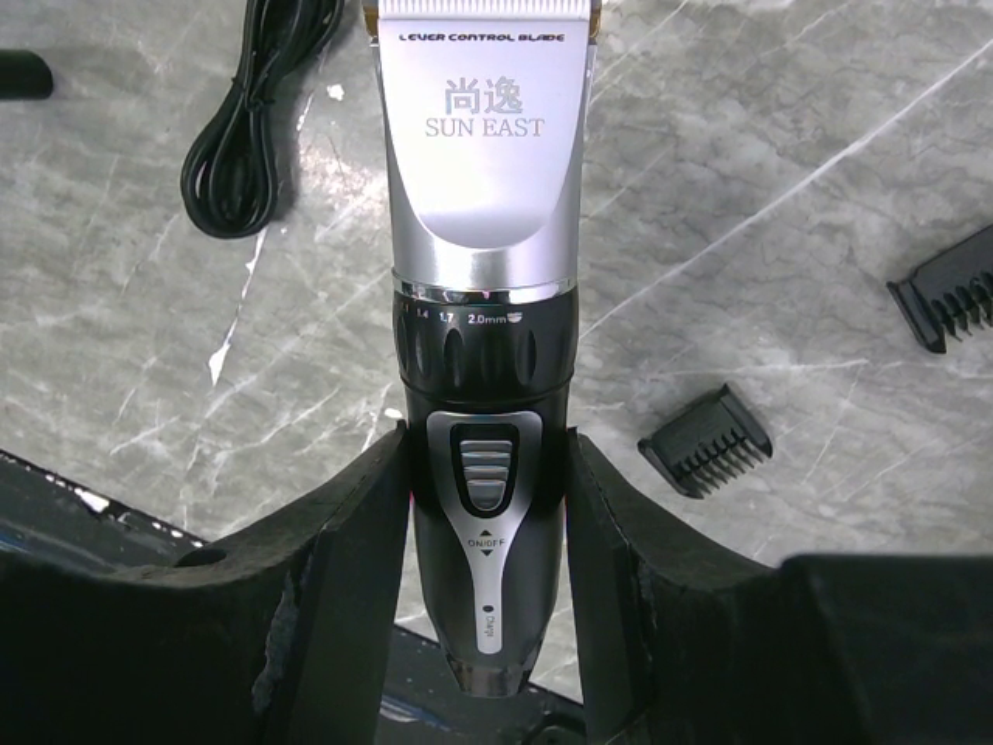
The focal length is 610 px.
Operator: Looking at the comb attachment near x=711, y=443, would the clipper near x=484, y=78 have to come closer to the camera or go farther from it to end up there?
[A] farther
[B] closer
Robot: A
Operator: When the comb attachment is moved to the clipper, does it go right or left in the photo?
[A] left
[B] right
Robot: A
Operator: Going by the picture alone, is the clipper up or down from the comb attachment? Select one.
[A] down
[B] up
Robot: B
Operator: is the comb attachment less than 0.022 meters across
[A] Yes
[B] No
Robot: B
